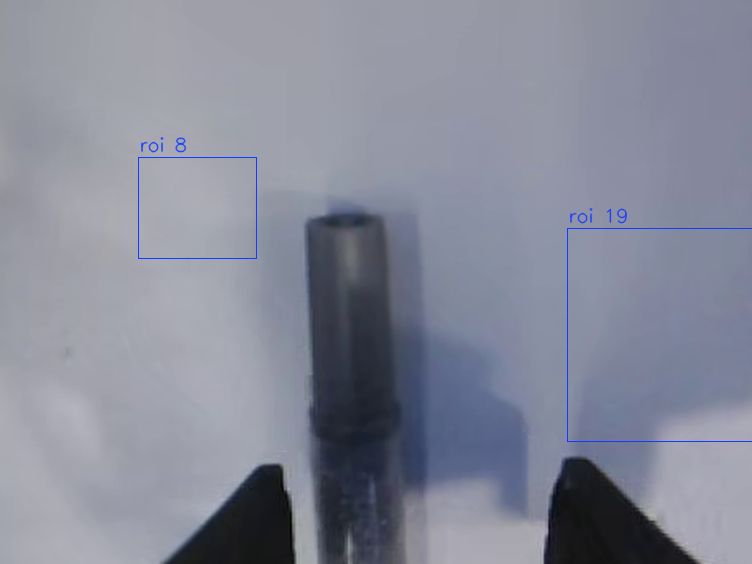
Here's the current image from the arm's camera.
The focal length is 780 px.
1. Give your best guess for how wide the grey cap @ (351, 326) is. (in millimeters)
11 millimetres
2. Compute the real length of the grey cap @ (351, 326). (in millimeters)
33 millimetres
